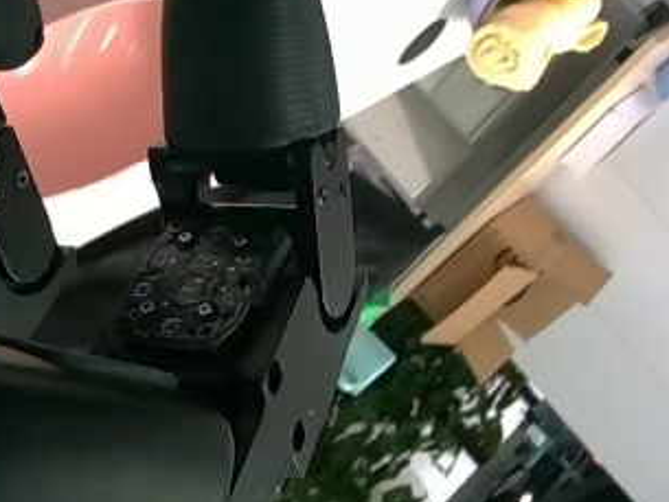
Pixel (363,435) — depth? Use feet. Number only. 13.0
Quick check: how far is pixel (455,117) from pixel (14,452)? Use feet. Number only. 6.8
How much is the distance from pixel (665,49) to pixel (514,211)? Use feet. Number only. 1.9
I'd like to know which is nearer the camera: pixel (514,150) or pixel (29,474). pixel (29,474)
Next: pixel (665,49) or pixel (14,452), which is closer to the camera? pixel (14,452)
Camera distance of pixel (455,117)? Use feet. Number only. 6.9
distance from pixel (363,435) to pixel (29,474)? Use feet. Number only. 13.1
